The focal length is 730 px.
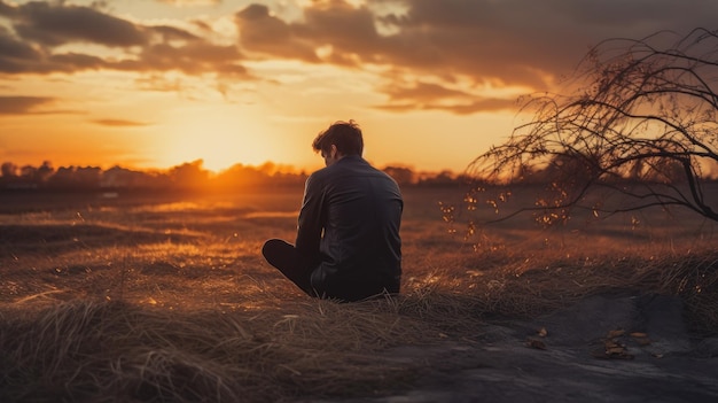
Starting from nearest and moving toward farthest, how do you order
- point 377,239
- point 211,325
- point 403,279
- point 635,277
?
point 211,325 → point 377,239 → point 635,277 → point 403,279

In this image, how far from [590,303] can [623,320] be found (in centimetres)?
39

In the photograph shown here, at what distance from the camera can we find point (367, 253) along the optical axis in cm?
652

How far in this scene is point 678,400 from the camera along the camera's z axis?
4.53 m

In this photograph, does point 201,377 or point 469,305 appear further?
point 469,305

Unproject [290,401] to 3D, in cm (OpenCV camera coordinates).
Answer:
(-39, 113, 412)

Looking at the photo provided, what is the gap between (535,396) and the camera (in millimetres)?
4316

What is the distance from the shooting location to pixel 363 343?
210 inches

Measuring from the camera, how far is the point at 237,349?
473 centimetres

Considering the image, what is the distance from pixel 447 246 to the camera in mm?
15422

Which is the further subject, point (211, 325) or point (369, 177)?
point (369, 177)

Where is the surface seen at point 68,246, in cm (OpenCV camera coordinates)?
(-580, 89, 1452)

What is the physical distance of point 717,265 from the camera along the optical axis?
26.2ft

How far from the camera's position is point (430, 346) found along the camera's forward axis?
554 cm

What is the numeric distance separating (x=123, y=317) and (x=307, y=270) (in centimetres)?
231

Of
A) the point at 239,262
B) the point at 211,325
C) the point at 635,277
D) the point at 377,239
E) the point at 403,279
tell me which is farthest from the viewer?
the point at 239,262

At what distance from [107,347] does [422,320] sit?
277cm

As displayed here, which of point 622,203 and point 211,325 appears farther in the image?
point 622,203

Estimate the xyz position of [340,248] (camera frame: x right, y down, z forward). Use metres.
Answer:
(-0.17, 0.42, 6.51)

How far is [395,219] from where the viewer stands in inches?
264

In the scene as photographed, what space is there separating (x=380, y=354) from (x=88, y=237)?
12450mm

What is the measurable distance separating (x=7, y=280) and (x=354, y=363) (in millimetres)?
5536

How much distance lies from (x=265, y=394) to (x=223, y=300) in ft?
10.0
